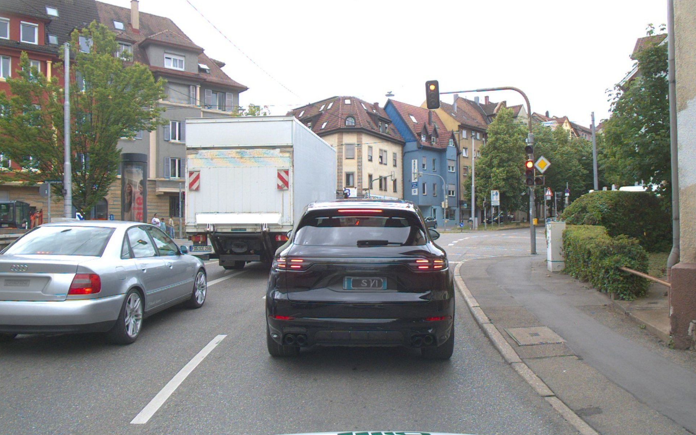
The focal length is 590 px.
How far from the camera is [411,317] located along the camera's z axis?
18.3 ft

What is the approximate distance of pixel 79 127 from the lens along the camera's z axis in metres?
29.8

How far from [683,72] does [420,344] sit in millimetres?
4054

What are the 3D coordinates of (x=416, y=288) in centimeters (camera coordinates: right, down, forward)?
(67, 65, 569)

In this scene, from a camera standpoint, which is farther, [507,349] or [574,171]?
[574,171]

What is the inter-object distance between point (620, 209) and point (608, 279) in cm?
754

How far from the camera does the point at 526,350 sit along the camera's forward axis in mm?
6430

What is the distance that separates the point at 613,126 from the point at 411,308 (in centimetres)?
1395

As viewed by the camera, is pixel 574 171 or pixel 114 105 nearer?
pixel 114 105

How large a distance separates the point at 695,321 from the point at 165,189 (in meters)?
50.8

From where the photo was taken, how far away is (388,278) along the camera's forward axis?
5.50 meters

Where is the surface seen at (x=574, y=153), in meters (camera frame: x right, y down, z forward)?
(26.98, -7.29, 69.70)

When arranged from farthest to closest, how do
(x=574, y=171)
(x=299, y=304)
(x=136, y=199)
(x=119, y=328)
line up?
1. (x=574, y=171)
2. (x=136, y=199)
3. (x=119, y=328)
4. (x=299, y=304)

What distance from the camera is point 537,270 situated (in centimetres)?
1346

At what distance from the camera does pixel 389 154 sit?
7564cm

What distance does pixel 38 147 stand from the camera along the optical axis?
90.1 feet

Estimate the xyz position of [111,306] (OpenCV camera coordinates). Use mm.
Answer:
(-2538, 914, 6328)

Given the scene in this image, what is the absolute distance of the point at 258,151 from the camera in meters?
13.2

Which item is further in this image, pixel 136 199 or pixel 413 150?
pixel 413 150

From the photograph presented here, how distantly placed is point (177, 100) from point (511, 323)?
5110cm

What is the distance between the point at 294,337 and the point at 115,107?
25.0 meters

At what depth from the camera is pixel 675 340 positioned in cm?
622

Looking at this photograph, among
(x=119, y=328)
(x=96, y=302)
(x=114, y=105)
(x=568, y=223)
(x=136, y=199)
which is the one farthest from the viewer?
(x=136, y=199)
